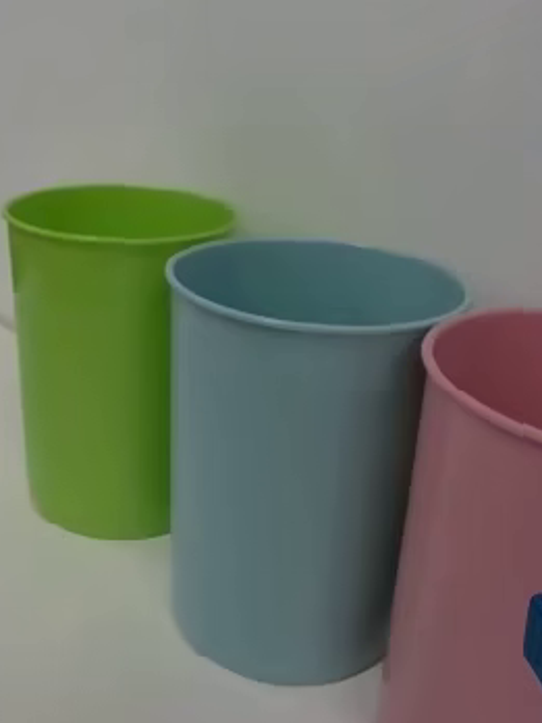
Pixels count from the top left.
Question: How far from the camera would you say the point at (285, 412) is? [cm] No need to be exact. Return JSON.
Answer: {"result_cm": 39}

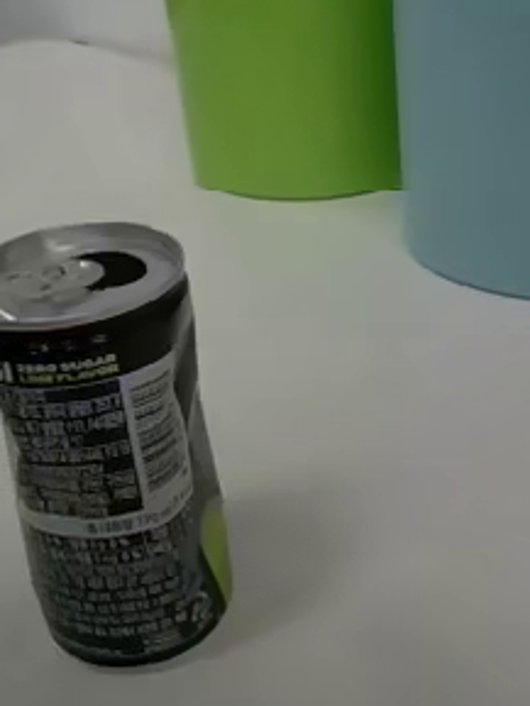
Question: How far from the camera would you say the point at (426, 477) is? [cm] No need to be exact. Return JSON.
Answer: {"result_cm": 30}

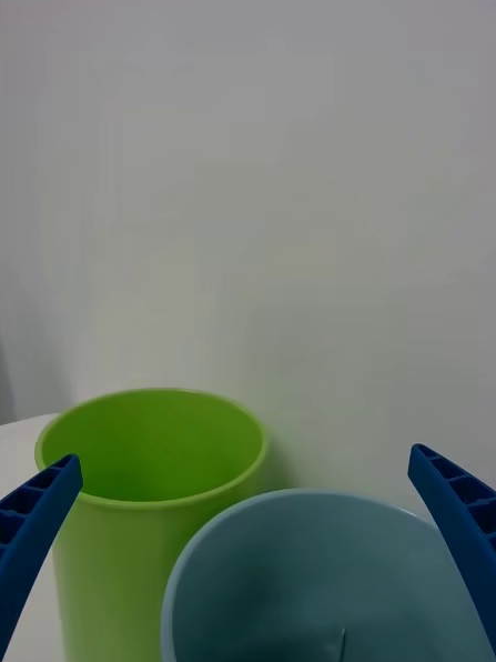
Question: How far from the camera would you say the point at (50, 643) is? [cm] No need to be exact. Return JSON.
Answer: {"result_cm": 38}

